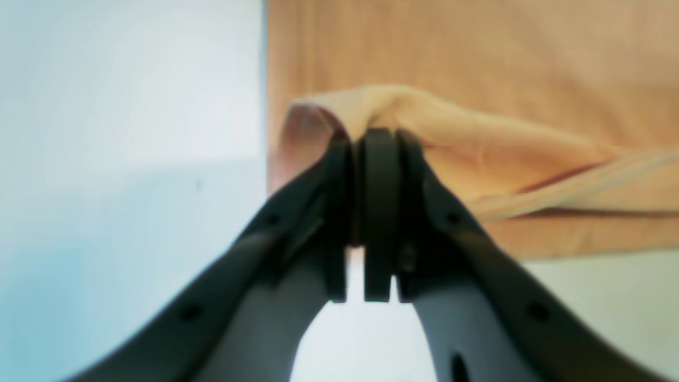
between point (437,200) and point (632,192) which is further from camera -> point (632,192)
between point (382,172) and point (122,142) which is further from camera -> point (122,142)
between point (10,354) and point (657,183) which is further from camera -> point (657,183)
